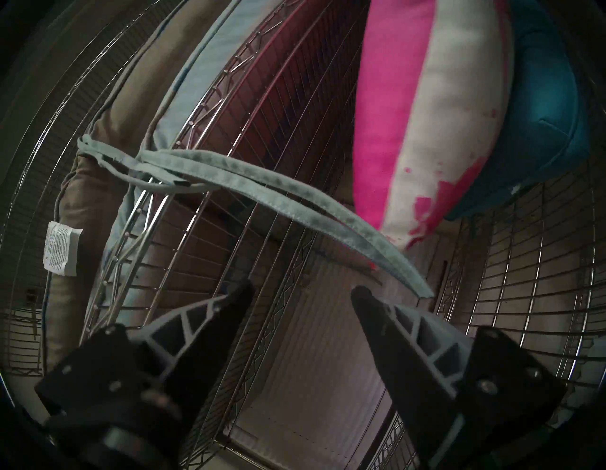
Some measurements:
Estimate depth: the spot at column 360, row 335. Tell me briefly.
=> The range from the camera to the spot at column 360, row 335 is 64.7 cm.
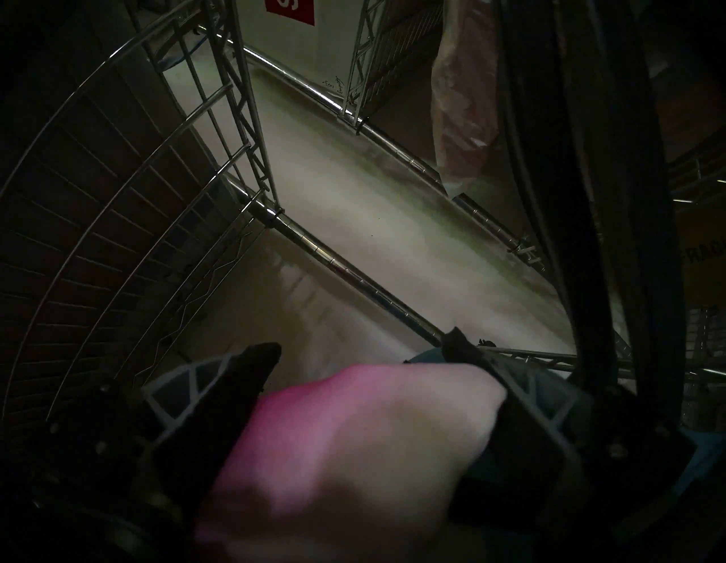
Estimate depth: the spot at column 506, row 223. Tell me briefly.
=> The range from the camera to the spot at column 506, row 223 is 53.1 cm.
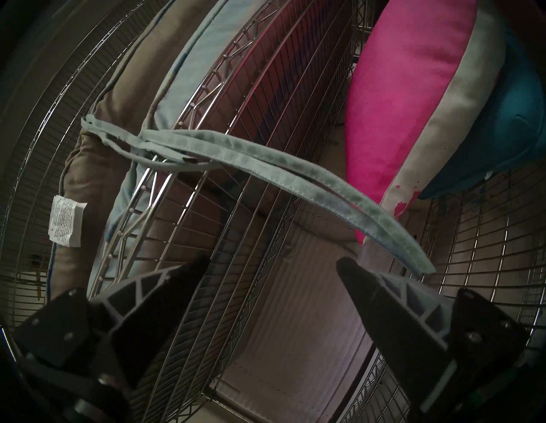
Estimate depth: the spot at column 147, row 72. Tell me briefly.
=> The range from the camera to the spot at column 147, row 72 is 24.9 cm.
